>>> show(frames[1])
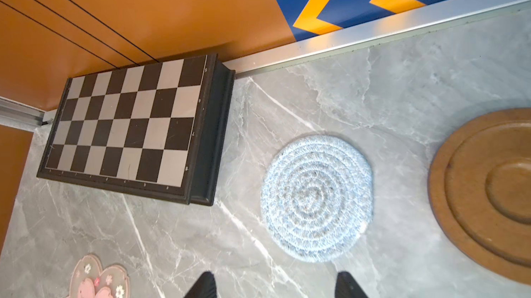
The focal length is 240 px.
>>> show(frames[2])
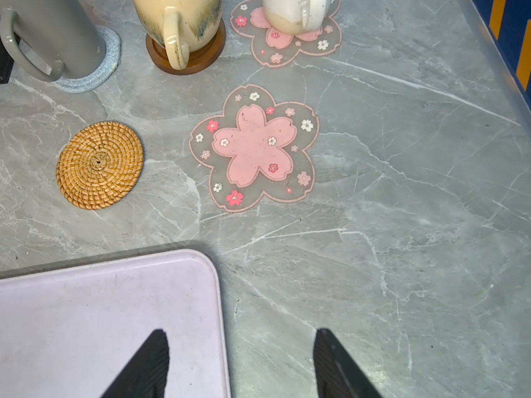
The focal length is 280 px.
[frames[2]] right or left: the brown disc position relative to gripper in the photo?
left

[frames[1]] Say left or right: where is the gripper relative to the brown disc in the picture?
left

